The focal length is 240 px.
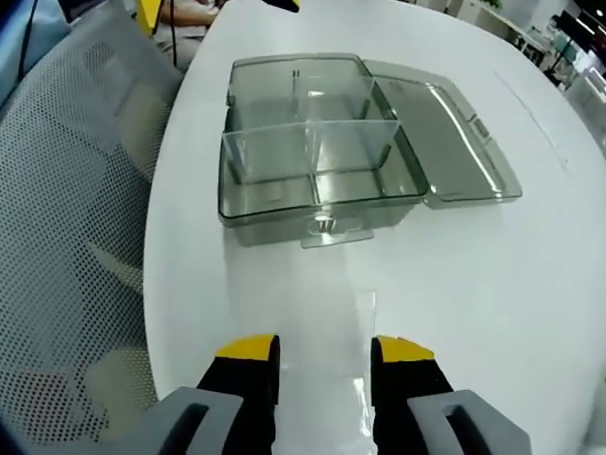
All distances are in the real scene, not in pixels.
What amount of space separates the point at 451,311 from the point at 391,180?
10.4cm

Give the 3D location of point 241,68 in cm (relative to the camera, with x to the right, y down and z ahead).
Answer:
(-5.7, -14.0, 17.6)

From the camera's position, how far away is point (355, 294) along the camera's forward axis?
146mm

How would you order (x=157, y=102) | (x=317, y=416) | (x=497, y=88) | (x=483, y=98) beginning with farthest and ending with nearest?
(x=497, y=88), (x=483, y=98), (x=157, y=102), (x=317, y=416)

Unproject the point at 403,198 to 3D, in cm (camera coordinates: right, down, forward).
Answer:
(5.3, -1.6, 12.1)

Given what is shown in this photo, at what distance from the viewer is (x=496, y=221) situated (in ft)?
0.551

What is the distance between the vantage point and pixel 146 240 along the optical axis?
15.8 centimetres

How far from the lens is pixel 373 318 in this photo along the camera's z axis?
0.140m

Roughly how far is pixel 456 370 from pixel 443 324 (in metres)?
0.039

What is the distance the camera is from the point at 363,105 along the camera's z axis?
190mm

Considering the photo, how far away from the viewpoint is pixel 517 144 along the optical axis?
0.214 metres

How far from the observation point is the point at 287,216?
0.394 feet

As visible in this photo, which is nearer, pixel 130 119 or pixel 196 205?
pixel 196 205

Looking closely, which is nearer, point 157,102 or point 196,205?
point 196,205

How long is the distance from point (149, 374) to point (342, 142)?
22.0 centimetres

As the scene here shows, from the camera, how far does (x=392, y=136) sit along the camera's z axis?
0.149 metres

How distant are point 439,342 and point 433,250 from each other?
0.067 metres
